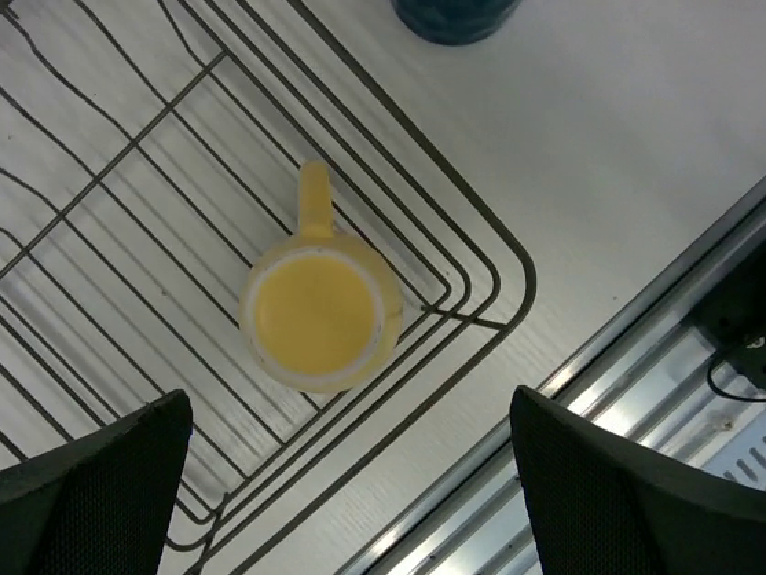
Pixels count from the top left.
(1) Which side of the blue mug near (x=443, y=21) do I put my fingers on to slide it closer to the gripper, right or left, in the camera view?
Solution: right
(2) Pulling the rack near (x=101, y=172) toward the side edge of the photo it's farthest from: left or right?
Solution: right
